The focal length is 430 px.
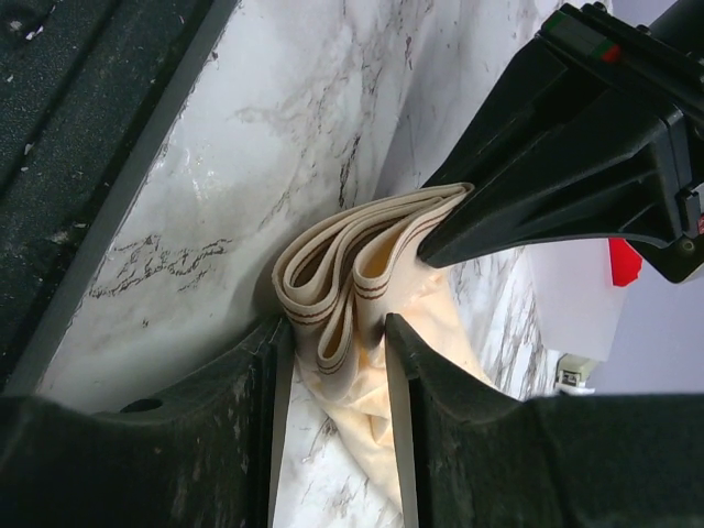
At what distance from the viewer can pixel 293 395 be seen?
0.164 meters

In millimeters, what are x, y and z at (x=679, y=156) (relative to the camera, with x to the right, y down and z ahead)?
(103, -35, 135)

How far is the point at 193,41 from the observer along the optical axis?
11.9 centimetres

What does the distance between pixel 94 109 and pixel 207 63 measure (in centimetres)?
3.5

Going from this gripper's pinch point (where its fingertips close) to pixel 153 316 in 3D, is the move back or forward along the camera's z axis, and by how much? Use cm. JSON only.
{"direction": "back", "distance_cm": 3.1}

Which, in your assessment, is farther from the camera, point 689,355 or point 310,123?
point 689,355

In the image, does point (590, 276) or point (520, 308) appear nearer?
point (590, 276)

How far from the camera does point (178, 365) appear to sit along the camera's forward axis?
126 millimetres

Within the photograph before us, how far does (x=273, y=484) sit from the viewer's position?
111 mm

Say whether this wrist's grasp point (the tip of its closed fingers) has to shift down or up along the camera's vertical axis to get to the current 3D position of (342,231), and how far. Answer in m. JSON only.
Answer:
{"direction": "up", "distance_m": 0.031}

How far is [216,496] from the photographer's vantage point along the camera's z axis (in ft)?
0.224

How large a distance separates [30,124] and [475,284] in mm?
248

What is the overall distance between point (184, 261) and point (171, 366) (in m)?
0.031

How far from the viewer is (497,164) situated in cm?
15.3

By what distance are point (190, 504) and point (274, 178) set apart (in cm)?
10.5

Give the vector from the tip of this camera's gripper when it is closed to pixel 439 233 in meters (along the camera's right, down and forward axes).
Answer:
(0.035, -0.031, 0.003)

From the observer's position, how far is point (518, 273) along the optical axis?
1.151ft

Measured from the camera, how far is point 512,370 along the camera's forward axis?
0.367 m

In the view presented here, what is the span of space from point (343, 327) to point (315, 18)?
0.357 feet

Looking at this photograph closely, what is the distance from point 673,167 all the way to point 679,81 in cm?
2.8

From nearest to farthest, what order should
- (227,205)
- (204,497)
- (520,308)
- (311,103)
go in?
1. (204,497)
2. (227,205)
3. (311,103)
4. (520,308)

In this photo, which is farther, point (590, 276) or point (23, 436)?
point (590, 276)

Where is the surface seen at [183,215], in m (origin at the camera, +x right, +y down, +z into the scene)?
(-0.049, -0.015, 0.122)

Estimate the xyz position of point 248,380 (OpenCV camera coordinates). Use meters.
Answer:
(-0.022, 0.023, 0.088)

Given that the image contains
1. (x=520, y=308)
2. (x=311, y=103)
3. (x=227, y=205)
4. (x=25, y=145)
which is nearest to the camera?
(x=25, y=145)

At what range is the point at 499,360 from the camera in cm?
33.9

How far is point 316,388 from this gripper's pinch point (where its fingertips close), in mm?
27
